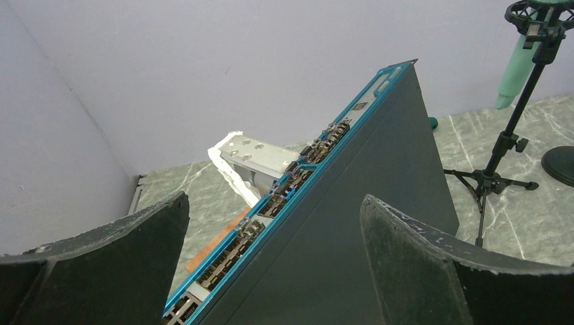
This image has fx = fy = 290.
Figure out the distance from the fingertips to the tripod @ (545,30). No need to be exact.
Roughly 42 cm.
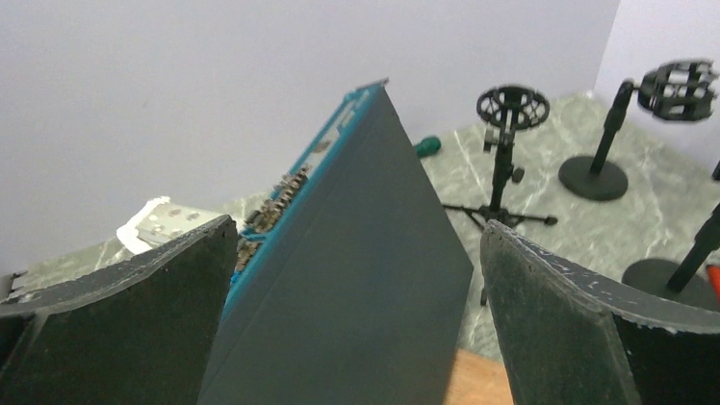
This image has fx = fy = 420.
Figure out the distance from the fingertips to the tripod stand @ (513,109). No need to be exact.
Roughly 45 cm.
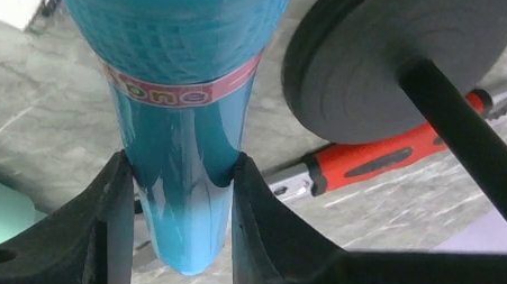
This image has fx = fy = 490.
Figure out the distance from the fingertips to the handle @ (343,164). No need to be exact.
Roughly 14 cm.
